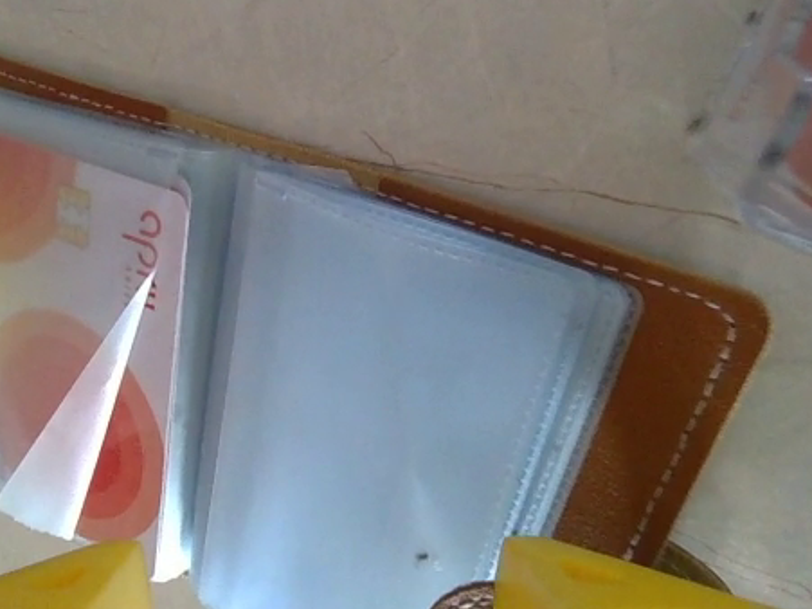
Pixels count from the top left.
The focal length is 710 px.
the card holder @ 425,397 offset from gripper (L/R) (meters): right: 0.016
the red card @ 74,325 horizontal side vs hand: left
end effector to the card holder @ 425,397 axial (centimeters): 2.3
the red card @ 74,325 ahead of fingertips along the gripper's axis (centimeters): 5.8
